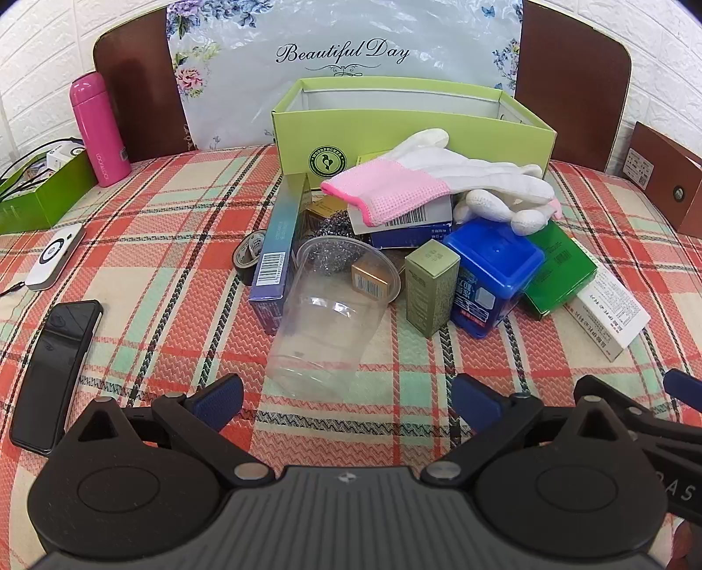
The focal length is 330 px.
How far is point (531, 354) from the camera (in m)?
0.193
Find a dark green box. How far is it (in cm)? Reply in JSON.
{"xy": [557, 267], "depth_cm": 20.1}
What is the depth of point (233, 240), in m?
0.276
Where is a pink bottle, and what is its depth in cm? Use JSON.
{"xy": [98, 131], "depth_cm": 34.1}
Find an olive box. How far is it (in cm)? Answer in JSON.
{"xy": [430, 285], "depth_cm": 16.7}
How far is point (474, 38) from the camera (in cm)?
29.6
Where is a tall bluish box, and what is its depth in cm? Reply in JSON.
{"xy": [274, 258], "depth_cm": 20.5}
